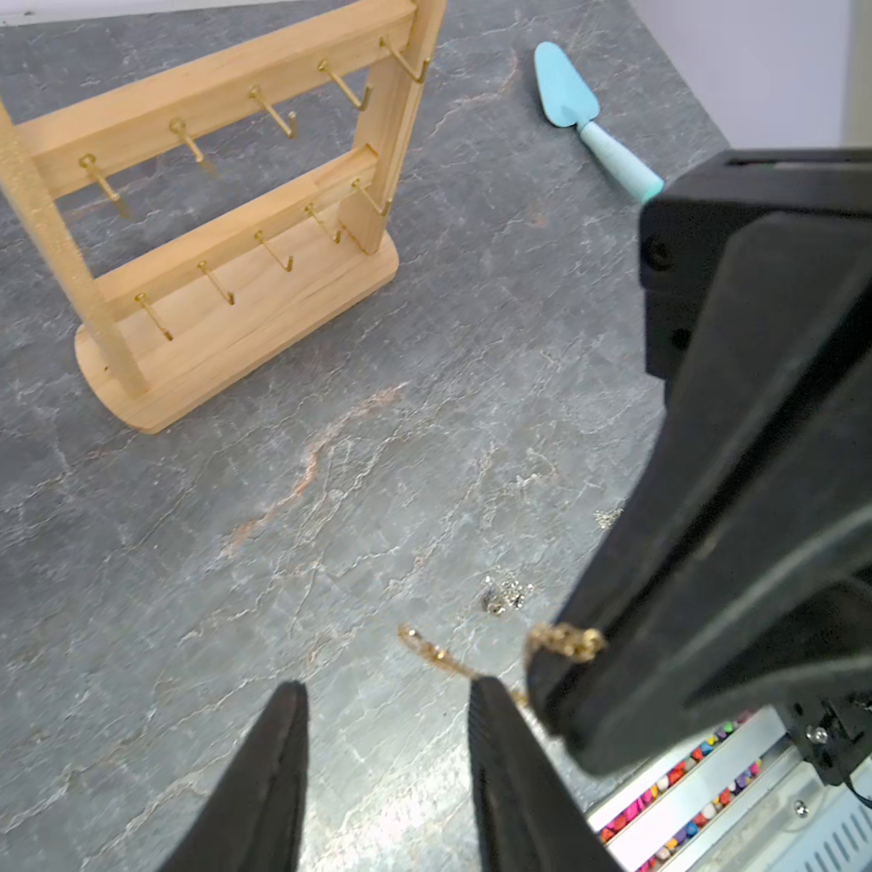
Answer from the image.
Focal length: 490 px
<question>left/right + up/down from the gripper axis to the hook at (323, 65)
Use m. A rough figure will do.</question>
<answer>Left by 0.03 m, then up by 0.13 m</answer>
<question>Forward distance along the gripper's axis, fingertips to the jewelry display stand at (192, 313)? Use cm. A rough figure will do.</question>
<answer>29 cm</answer>
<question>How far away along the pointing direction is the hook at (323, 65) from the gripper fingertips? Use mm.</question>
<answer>224 mm</answer>
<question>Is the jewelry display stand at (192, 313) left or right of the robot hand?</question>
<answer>Left</answer>
